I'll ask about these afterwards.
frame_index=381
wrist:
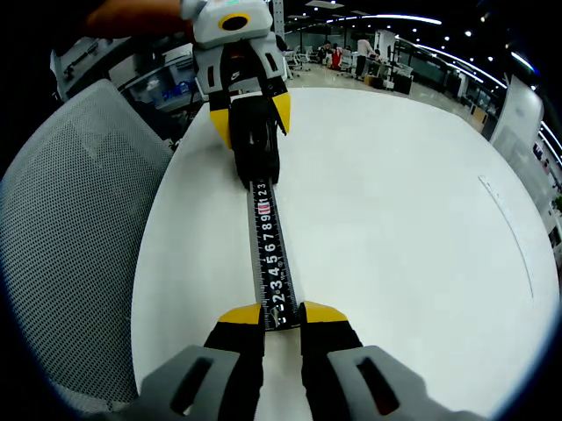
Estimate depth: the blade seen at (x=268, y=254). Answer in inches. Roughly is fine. 5
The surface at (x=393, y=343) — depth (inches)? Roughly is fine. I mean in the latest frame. 4
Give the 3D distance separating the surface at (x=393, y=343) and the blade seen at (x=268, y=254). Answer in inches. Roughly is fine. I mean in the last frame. 5
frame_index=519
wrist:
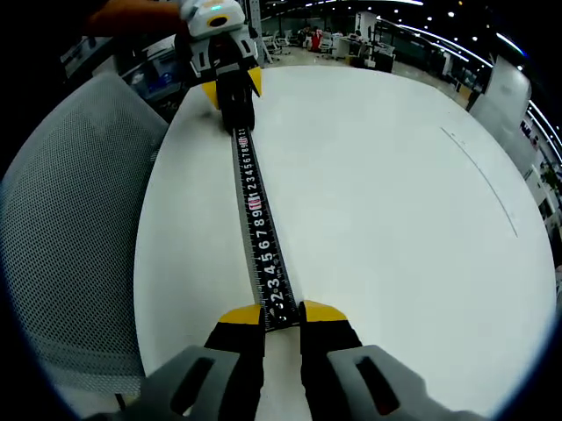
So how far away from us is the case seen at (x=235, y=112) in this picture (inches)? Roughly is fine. 8
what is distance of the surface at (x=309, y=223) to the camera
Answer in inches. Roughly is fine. 6
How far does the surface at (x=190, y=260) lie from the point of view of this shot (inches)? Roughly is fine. 6
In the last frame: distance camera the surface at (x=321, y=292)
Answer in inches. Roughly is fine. 5
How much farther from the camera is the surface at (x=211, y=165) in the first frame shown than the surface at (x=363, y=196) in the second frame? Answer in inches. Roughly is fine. 2
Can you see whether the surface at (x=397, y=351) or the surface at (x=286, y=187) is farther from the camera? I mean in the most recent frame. surface at (x=286, y=187)
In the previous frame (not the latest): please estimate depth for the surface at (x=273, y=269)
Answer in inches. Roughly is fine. 5
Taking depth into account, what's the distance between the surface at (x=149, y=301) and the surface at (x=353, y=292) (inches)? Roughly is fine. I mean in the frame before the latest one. 7
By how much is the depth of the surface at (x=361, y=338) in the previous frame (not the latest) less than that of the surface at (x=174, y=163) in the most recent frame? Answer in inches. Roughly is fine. 5
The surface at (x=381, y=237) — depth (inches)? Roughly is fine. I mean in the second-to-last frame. 6
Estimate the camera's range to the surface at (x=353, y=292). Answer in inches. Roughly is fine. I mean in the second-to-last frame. 5
